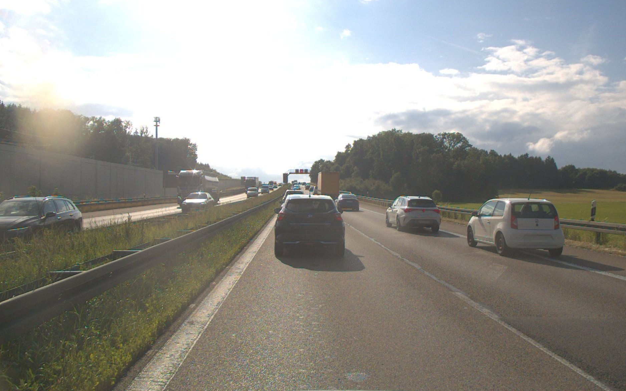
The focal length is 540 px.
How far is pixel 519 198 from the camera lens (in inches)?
560

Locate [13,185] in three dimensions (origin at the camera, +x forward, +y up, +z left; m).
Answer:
(47.71, 0.84, 26.32)

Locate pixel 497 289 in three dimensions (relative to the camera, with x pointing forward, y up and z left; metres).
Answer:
(8.89, -1.48, -3.06)

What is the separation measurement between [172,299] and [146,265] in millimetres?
714

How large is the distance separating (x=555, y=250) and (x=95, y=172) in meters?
62.6

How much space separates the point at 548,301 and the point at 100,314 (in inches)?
241

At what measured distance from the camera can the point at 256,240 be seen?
1768 centimetres

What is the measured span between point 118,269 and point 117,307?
16.4 inches

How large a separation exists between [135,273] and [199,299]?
1.30 meters

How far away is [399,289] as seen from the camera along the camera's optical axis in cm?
870

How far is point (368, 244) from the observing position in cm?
1628

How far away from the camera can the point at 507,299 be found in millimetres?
8006

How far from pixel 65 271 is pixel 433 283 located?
19.5 feet

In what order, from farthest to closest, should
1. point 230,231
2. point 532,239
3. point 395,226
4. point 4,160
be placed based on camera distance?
point 4,160
point 395,226
point 230,231
point 532,239

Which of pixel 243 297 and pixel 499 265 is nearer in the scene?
pixel 243 297

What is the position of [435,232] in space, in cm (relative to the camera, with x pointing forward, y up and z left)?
(2214, -146, -504)

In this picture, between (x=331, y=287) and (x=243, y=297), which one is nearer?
(x=243, y=297)

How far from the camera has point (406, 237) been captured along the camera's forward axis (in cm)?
1967

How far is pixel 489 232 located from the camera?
15.2 meters

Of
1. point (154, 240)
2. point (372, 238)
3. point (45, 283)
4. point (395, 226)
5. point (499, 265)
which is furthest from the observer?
point (395, 226)

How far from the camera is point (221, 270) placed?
34.4 ft

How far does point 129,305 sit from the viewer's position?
5984 mm

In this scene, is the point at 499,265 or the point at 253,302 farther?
the point at 499,265
